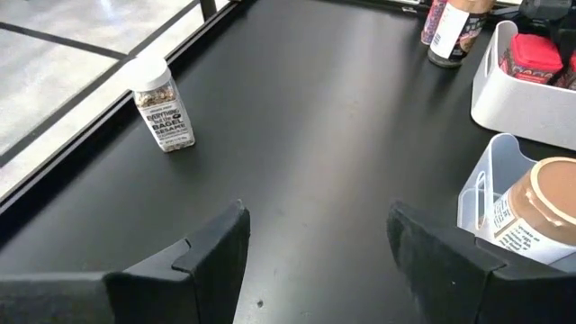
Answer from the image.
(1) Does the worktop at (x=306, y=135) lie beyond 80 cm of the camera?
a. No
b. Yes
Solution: a
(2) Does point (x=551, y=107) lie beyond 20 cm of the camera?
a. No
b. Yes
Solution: b
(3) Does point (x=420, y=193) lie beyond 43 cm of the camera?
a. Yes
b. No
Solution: b
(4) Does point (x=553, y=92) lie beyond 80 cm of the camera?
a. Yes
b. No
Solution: b
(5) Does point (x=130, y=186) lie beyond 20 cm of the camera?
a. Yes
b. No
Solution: a
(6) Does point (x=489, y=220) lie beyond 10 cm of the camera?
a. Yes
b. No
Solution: a
